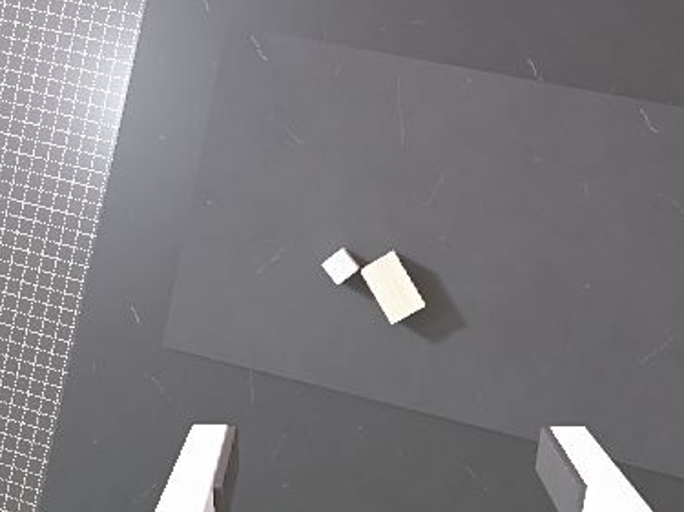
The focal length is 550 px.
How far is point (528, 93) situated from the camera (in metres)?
0.403

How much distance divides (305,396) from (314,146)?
0.196m

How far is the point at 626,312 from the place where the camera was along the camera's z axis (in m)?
0.406

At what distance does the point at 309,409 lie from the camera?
0.435 metres

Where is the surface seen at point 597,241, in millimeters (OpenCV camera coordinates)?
(187, -11, 405)

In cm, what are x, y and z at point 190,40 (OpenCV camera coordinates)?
(-12.1, -17.1, 42.6)

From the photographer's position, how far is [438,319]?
419 millimetres

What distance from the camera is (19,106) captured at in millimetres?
1169

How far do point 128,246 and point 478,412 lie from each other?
0.305 m

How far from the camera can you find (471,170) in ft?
1.344

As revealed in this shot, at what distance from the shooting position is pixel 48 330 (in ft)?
3.921

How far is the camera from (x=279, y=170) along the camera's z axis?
42.3 centimetres

